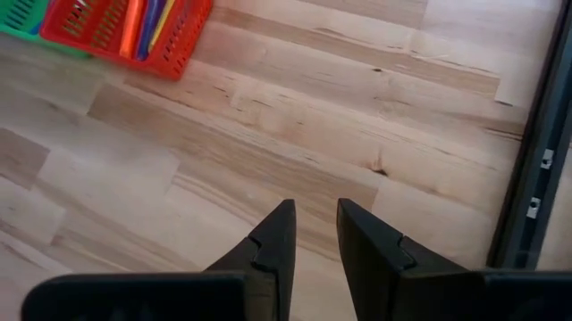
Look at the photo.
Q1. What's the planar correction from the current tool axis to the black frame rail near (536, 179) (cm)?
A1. right by 15.8 centimeters, down by 2.5 centimeters

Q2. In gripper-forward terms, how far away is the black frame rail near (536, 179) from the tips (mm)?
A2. 86 millimeters

